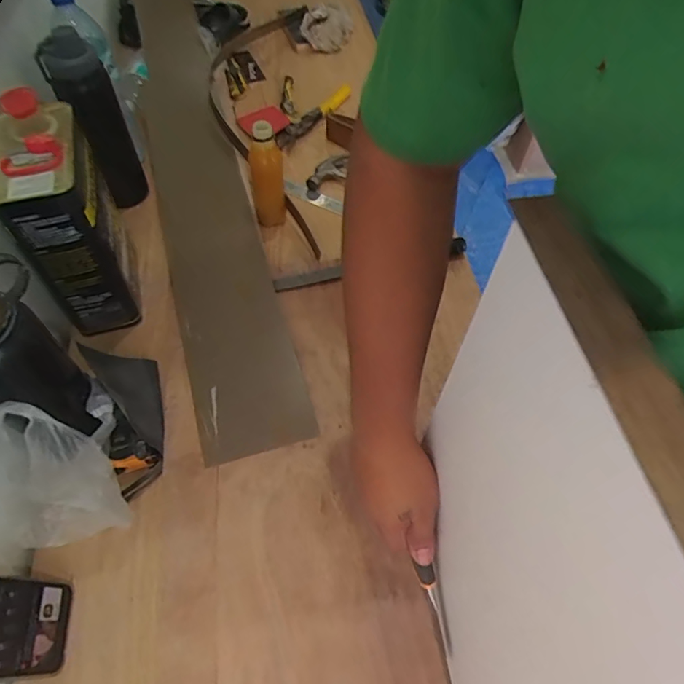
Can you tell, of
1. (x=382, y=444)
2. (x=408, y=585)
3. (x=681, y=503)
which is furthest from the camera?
(x=408, y=585)

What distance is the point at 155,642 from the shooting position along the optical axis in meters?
0.478

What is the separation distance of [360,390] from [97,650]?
1.214 feet

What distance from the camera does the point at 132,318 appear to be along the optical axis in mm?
678

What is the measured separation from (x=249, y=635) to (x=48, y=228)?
0.471 m

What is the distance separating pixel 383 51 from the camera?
286 millimetres

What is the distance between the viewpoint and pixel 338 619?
1.604 feet

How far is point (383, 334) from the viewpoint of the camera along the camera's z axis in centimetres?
38.6

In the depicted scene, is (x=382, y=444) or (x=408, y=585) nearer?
(x=382, y=444)

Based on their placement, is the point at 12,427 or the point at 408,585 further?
the point at 408,585

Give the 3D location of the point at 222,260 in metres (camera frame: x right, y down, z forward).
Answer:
(-0.184, -0.126, 0.739)

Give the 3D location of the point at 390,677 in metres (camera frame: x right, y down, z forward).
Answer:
(0.045, 0.314, 0.464)

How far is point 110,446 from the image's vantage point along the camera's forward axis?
1.828ft

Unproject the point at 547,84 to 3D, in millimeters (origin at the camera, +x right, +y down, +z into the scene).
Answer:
(84, -105, 197)

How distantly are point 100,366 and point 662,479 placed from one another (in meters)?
0.601

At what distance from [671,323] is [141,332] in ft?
2.062

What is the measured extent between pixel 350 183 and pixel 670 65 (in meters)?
0.225

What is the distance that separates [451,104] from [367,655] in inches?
18.90

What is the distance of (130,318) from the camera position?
0.676 meters

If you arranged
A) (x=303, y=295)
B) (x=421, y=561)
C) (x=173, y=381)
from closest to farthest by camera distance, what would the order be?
1. (x=421, y=561)
2. (x=173, y=381)
3. (x=303, y=295)

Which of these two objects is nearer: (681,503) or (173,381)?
(681,503)

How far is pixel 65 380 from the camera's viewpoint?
522mm

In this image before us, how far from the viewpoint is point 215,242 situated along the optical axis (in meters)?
0.796
